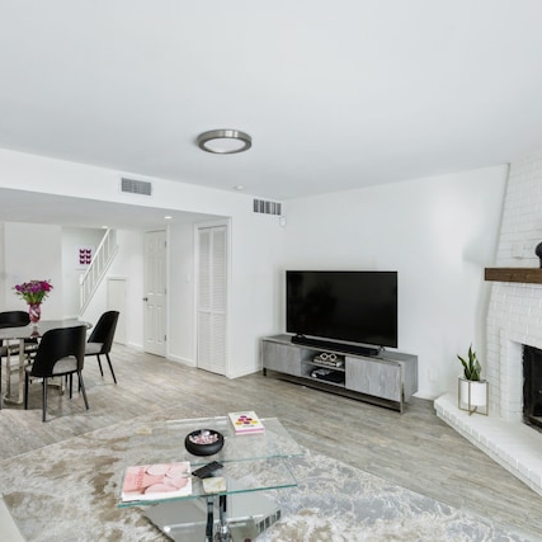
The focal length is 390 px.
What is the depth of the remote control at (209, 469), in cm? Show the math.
Opposite edges: (194, 476), (221, 462)
True size parallel to the image plane ≈ 15.8 cm
Size in pixels = √((221 − 194)² + (476 − 462)²) = 30 px
Depth = focal length × true size ÷ size in pixels = 390 × 15.8 ÷ 30 = 205.4 cm
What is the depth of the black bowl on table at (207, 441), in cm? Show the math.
Opposite edges: (183, 442), (224, 442)
True size parallel to the image plane ≈ 22.9 cm
Size in pixels = 224 − 183 = 41 px
Depth = focal length × true size ÷ size in pixels = 390 × 22.9 ÷ 41 = 217.8 cm
